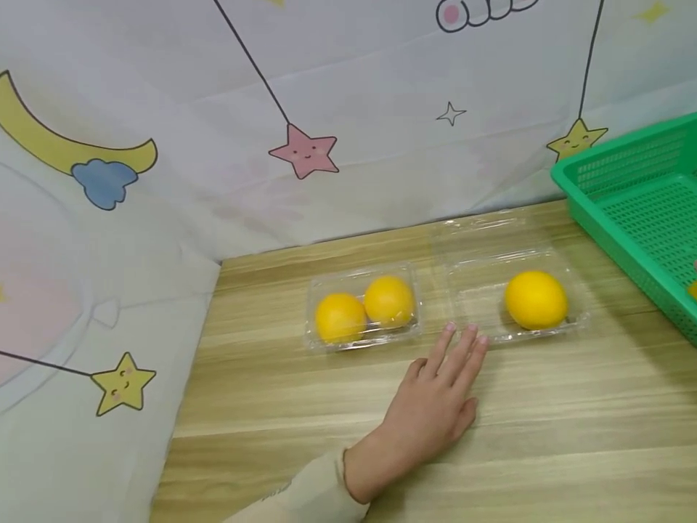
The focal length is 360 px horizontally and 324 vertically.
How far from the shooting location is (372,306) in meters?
0.502

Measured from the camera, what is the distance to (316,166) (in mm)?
552

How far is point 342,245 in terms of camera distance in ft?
2.179

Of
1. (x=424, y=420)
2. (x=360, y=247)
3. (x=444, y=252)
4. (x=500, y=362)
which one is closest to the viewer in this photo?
(x=424, y=420)

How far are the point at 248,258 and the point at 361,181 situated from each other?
30.4 cm

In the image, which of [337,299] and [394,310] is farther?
[337,299]

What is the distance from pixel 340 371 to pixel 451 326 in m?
0.185

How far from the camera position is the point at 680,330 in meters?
0.397

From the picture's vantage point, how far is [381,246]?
0.631 meters

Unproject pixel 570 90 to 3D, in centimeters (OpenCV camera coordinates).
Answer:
(29.6, -25.4, 44.8)

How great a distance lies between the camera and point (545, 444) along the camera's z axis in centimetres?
38.5

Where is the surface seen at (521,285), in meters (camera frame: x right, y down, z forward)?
(0.229, 0.035, 0.451)

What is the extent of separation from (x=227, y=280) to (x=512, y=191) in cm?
55.7

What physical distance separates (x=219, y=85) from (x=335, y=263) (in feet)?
1.122

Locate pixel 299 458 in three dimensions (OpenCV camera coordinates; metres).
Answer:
(-0.062, 0.283, 0.469)

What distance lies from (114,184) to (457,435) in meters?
0.602

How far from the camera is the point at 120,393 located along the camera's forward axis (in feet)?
1.634

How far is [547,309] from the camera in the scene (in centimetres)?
42.7

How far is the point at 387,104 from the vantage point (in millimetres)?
461

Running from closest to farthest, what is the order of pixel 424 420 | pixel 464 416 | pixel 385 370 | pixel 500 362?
pixel 424 420 → pixel 464 416 → pixel 500 362 → pixel 385 370

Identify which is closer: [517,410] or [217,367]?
[517,410]

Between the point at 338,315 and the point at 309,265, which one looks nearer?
the point at 338,315

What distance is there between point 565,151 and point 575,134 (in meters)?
0.029
